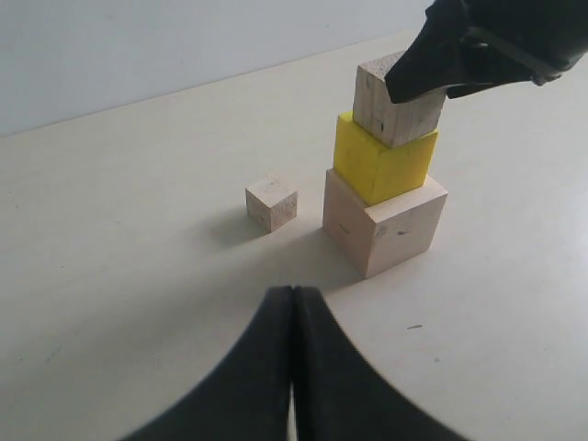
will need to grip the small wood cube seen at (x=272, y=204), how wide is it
0.055 meters

